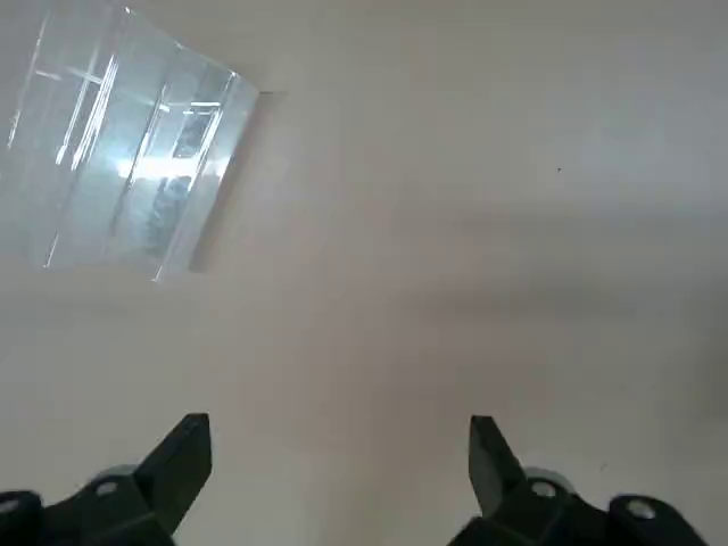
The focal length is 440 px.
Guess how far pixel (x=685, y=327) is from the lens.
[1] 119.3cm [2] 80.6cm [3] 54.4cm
3
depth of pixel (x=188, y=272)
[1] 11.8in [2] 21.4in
2
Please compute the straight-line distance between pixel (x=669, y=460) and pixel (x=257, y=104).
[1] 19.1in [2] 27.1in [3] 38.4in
2
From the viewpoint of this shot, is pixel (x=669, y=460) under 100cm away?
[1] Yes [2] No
1
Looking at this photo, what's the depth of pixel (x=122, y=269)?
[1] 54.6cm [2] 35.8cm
1
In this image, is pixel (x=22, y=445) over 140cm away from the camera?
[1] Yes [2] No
2
